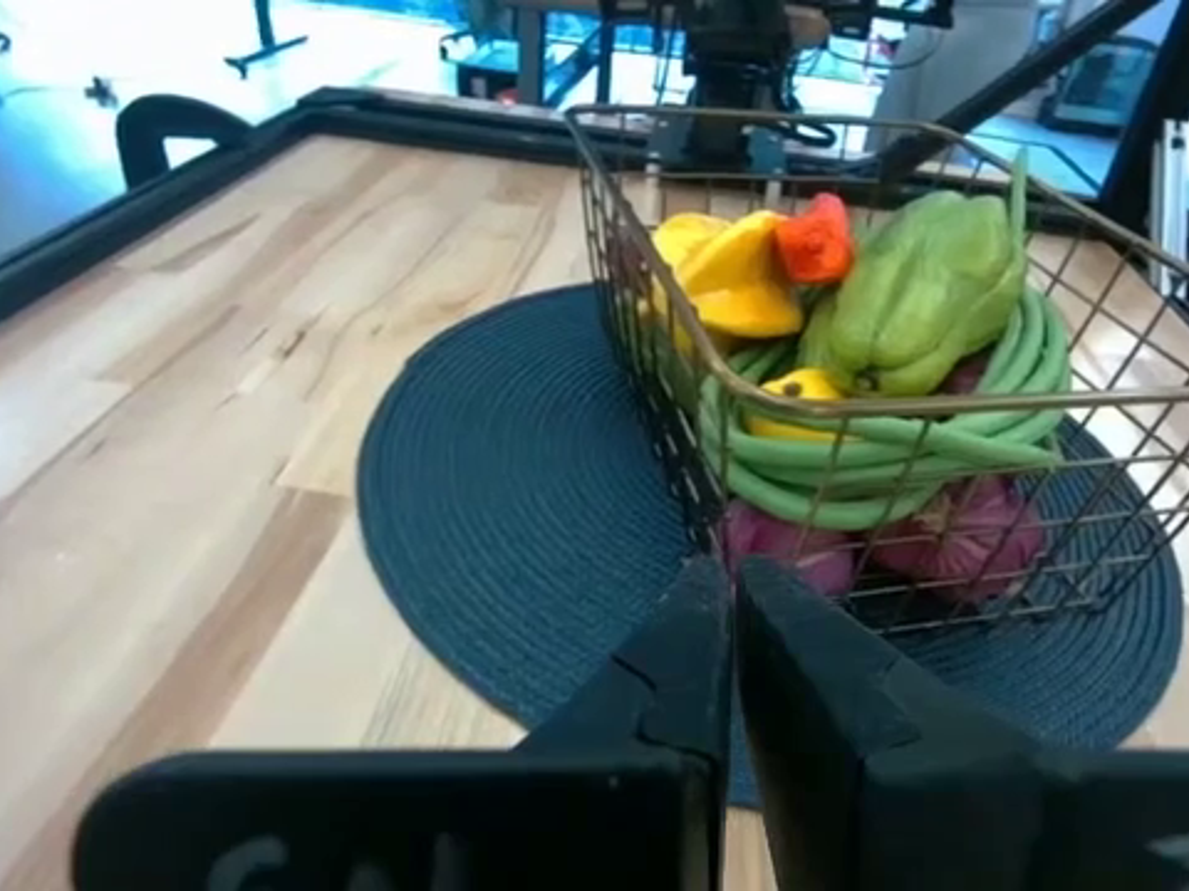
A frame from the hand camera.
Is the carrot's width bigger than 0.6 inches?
yes
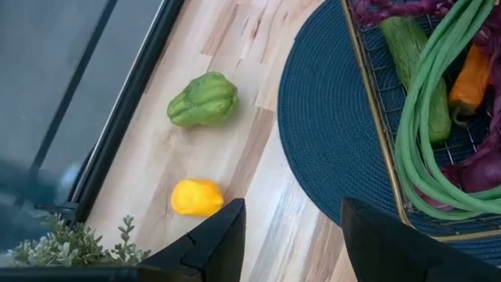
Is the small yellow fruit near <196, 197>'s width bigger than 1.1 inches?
yes
